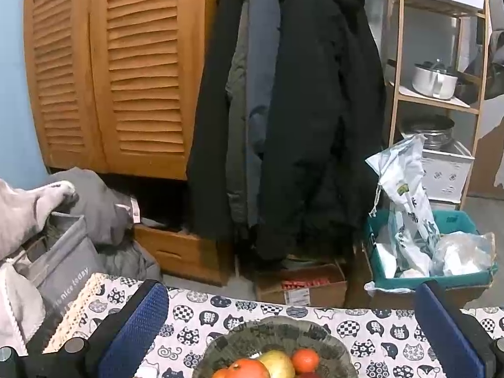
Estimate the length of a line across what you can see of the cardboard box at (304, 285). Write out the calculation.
Physical size ~ 29.4 cm
Endpoints: (255, 285), (346, 285)
Apparent size = 346 - 255 = 91 px
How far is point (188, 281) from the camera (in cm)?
104.5
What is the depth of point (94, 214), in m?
0.729
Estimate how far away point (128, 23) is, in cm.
61.9
